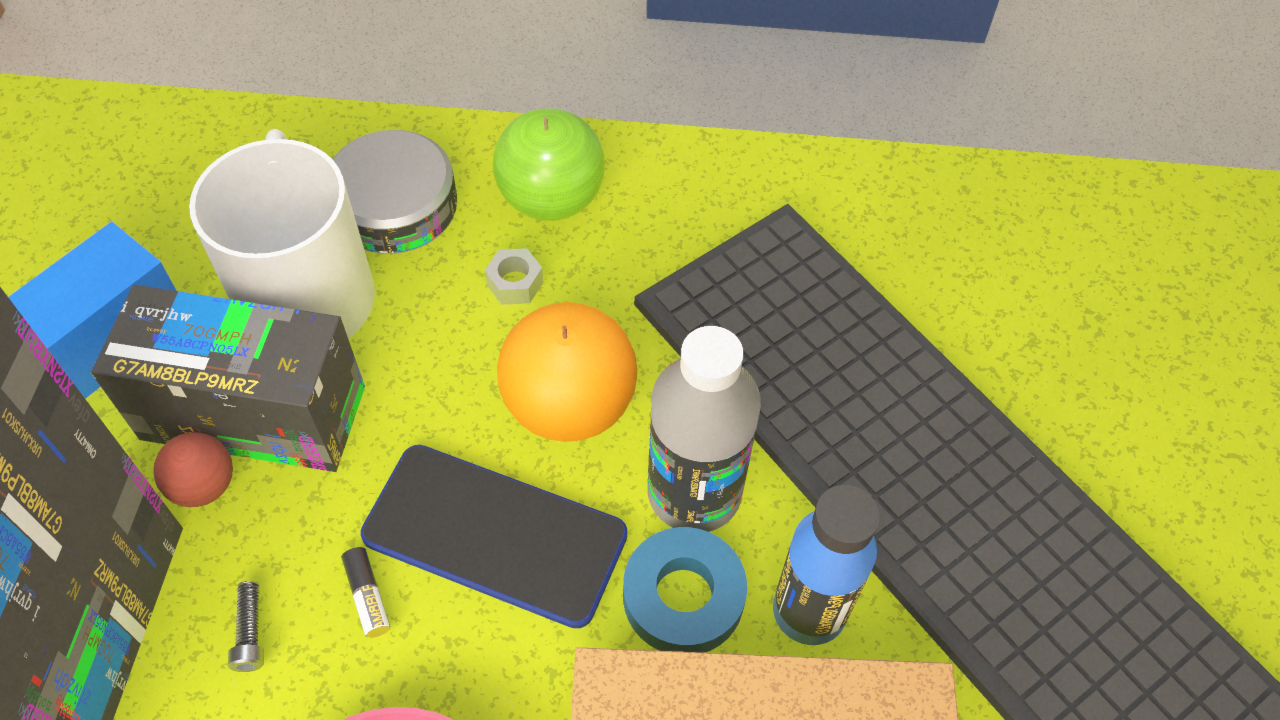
Depth of the mug near 280,215 from the viewer?
A) 36.4 centimetres B) 8.1 centimetres C) 17.2 centimetres D) 77.2 centimetres
Answer: D
Distance between the battery near 365,592 and the mug near 280,215 please
A) 12.4 centimetres B) 25.9 centimetres C) 53.9 centimetres
Answer: B
How far does the camera sit from the ball near 193,469?
A) 35.0 centimetres B) 67.3 centimetres C) 129.3 centimetres
Answer: B
Distance between the ball near 193,469 and the nut near 514,264 please
A) 38.2 centimetres B) 23.9 centimetres
Answer: B
